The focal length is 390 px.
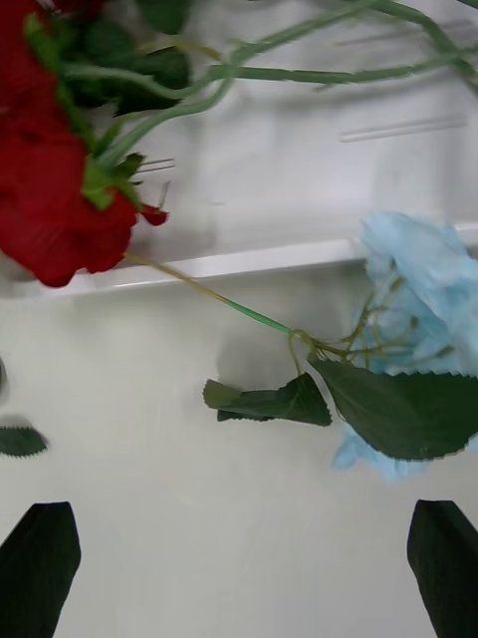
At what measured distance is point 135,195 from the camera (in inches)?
7.98

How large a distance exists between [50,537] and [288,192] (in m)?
0.22

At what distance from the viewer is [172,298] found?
28.2 centimetres

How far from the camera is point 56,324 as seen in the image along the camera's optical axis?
0.29 m

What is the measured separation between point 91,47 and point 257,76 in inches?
3.63

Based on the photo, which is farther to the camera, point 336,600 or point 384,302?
point 336,600

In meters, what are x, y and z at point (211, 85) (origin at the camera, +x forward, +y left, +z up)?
(0.229, 0.013, 0.139)

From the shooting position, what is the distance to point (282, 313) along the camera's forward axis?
0.28 m

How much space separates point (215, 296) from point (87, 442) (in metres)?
0.17

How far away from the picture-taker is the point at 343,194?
243mm

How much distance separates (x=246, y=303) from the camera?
279 mm

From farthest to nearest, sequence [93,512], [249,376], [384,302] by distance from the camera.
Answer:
[93,512] → [249,376] → [384,302]

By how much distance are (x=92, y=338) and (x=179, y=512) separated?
171 millimetres

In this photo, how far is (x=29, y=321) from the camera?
29.5 centimetres

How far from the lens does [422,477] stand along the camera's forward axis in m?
0.31

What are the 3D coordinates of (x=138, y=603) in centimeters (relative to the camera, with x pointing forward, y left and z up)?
(37.5, 9.2, -27.4)

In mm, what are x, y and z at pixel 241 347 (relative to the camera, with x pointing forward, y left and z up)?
(289, -6, -20)

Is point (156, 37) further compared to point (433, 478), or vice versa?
point (433, 478)

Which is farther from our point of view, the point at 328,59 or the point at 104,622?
the point at 104,622

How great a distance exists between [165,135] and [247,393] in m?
0.17

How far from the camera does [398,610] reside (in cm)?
35.4

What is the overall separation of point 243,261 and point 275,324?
0.07m

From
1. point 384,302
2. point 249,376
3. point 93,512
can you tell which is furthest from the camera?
point 93,512
